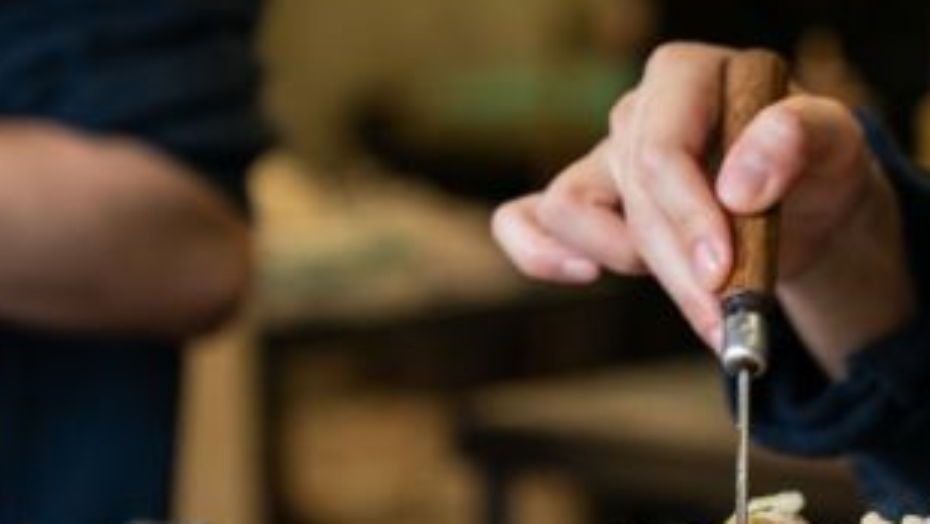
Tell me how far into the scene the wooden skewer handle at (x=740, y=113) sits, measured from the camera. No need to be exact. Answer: 110 centimetres
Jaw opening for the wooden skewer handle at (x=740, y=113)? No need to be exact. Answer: 2 centimetres
